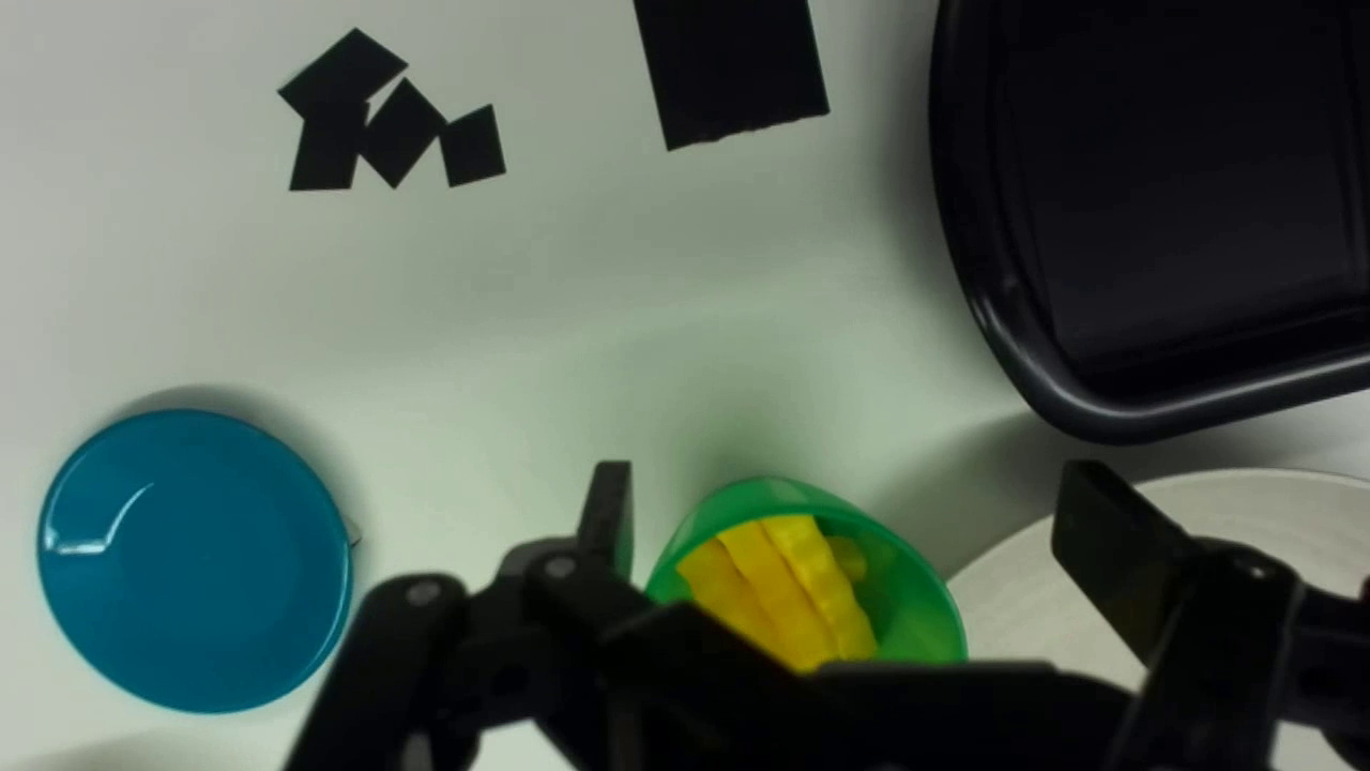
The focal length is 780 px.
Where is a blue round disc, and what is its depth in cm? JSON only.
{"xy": [198, 562], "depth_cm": 24.8}
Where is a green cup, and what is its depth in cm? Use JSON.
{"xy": [910, 583], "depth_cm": 20.0}
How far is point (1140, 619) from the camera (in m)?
0.128
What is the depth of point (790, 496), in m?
0.213
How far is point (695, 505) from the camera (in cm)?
24.8
